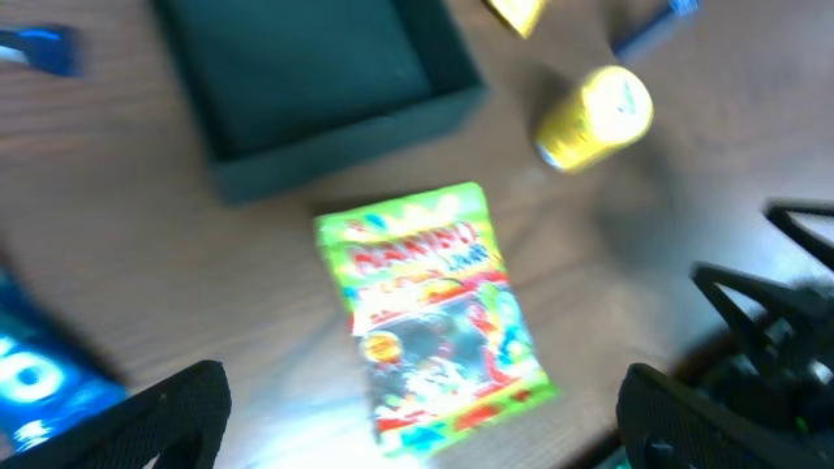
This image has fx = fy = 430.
1. I need to point straight at the blue Oreo pack seen at [56, 392]. How much left/right, how much up/down?
A. 201 millimeters left; 108 millimeters down
B. 201 millimeters left; 108 millimeters up
C. 201 millimeters right; 108 millimeters down
D. 201 millimeters right; 108 millimeters up
A
2. How far must the end effector move forward until its tips are level with the blue Oreo pack seen at [56, 392]?
A. 48 millimeters
B. 98 millimeters
B
